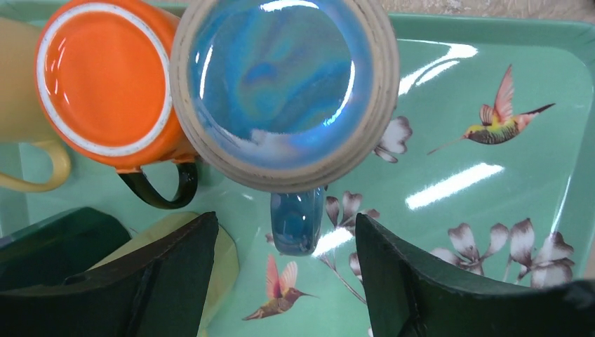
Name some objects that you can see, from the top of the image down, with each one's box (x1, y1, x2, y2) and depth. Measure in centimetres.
- orange mug: [35, 0, 198, 209]; 14.0 cm
- blue mug: [170, 0, 400, 256]; 10.1 cm
- green hummingbird tray: [0, 14, 595, 337]; 20.9 cm
- beige mug: [0, 18, 71, 192]; 18.0 cm

